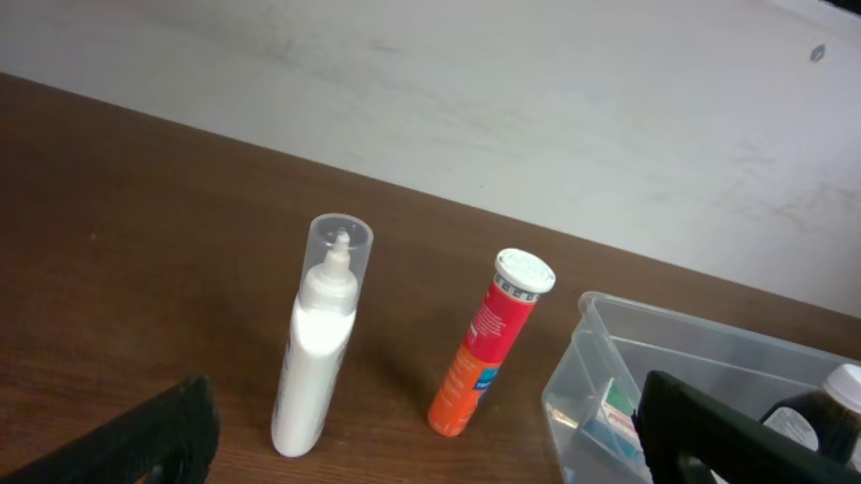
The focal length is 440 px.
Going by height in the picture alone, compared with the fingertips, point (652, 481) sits lower.
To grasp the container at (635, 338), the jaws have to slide right.
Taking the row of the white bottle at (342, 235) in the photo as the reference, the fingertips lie below it.
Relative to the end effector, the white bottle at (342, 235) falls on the left.
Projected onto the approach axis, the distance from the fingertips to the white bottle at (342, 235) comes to 11.1 cm.
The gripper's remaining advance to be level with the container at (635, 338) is 19.2 cm.
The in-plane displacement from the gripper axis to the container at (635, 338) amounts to 15.4 cm to the right and 13.6 cm down.
